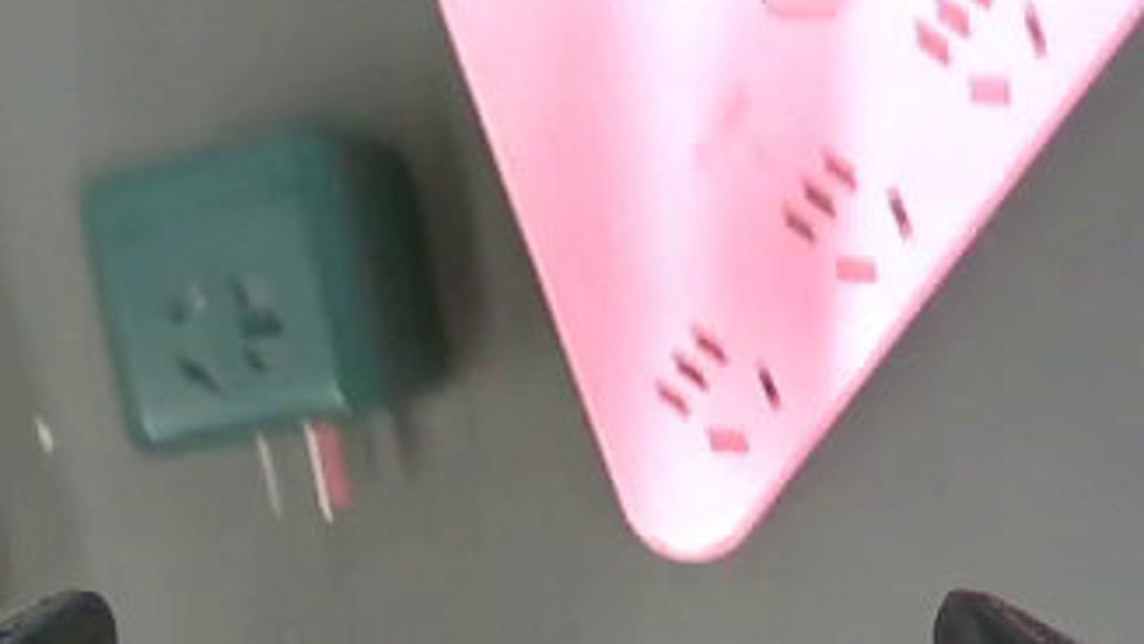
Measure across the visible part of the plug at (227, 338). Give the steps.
True size ≈ 7.1 cm
Endpoints: (112, 363), (434, 296)
Apparent size = √((434 - 112)² + (363 - 296)²) = 329 px
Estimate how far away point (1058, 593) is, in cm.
29.7
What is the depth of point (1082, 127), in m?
0.287
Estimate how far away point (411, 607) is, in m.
0.323
